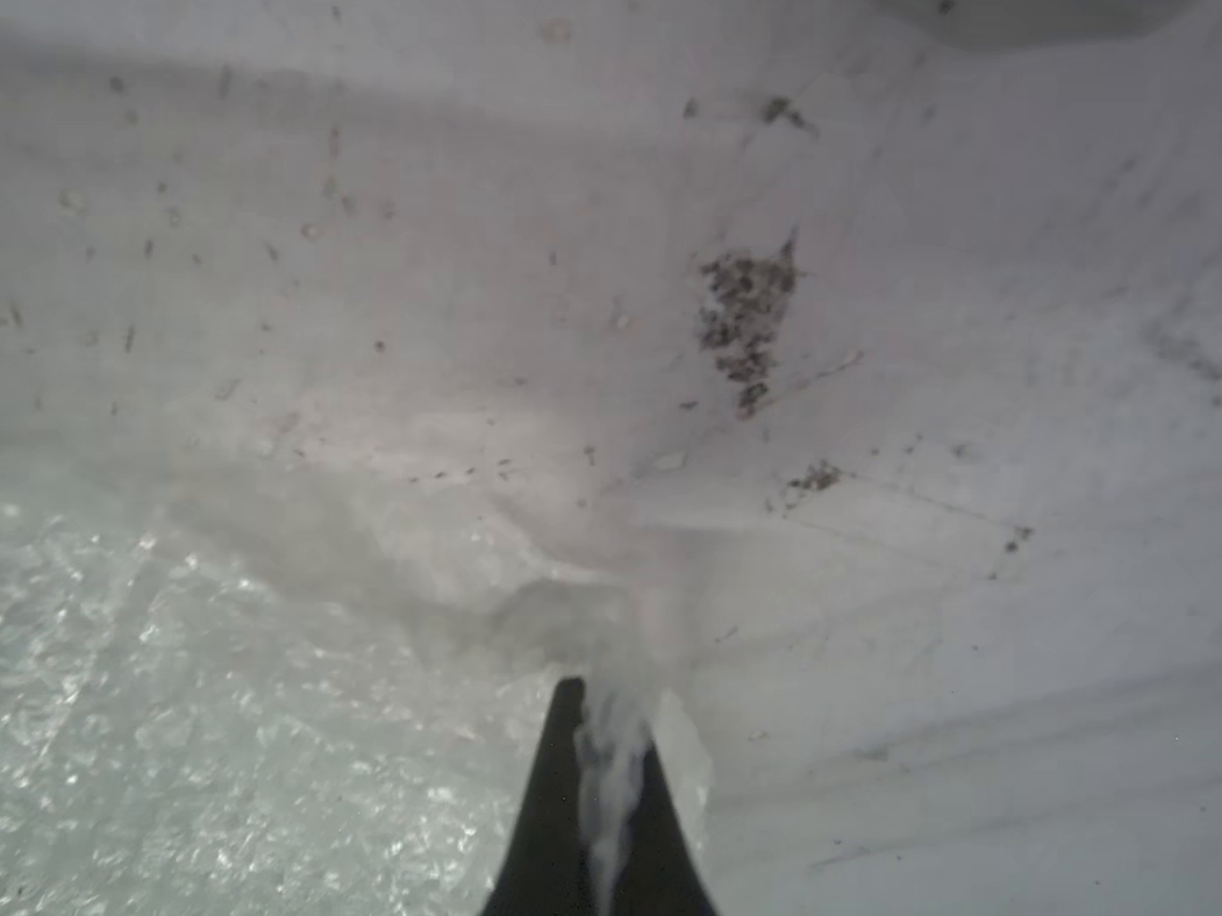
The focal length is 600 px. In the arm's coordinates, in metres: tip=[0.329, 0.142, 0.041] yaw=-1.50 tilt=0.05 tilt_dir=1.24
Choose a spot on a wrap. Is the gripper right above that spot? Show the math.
Wrap: pixel (66, 680)
Spot straight below the gripper: (598, 582)
Offset right in the image ~ -0.112 m
Offset up in the image ~ -0.022 m
Image right, in the arm's axes = (cos(yaw), sin(yaw)) = (cos(-1.50), sin(-1.50)) = (0.071, -0.997)
Image up, in the arm's axes = (-sin(yaw), cos(yaw)) = (0.997, 0.071)
Move = offset right * image right + offset up * image up = -0.112 * (0.071, -0.997) + (-0.022) * (0.997, 0.071) = (-0.030, 0.110) m
Target = tip + move = (0.329, 0.142) + (-0.030, 0.110) = (0.299, 0.252) m
Length of the move = sqrt((-0.030)**2 + 0.110**2) = 0.114 m
Lined up (within 0.02 m)? 0.114 >= 0.02, so no
